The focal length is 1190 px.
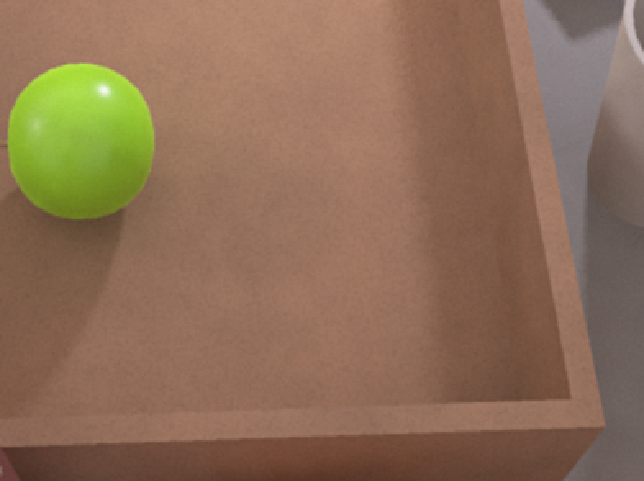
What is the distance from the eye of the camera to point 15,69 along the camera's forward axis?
1.802 ft

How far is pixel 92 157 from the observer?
46.6 centimetres

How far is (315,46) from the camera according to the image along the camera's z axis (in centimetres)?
56.4

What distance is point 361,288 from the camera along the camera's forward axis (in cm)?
50.7

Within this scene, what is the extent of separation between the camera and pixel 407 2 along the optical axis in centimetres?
57.9

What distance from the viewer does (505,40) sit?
483mm

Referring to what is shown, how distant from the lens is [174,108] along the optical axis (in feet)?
1.783

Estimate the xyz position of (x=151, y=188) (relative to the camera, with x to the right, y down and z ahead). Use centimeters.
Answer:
(-7.5, -2.3, 52.4)

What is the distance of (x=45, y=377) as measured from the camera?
0.481m

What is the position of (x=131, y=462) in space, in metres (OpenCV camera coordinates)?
(-0.066, 0.077, 0.416)

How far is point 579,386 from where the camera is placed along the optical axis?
1.360 ft
